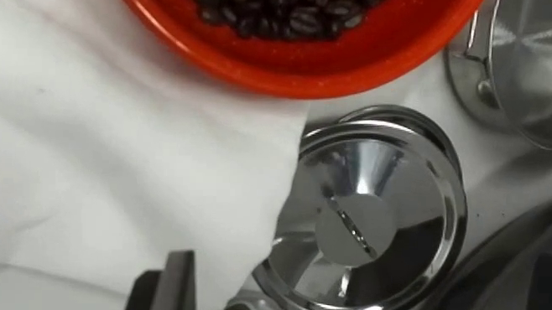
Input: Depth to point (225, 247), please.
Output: about 208mm
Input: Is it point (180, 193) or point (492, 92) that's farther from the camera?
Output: point (492, 92)
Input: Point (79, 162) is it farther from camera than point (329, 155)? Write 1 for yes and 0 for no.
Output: 0
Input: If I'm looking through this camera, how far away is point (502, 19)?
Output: about 300mm
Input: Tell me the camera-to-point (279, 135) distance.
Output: about 221mm
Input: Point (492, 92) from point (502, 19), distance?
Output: about 50mm
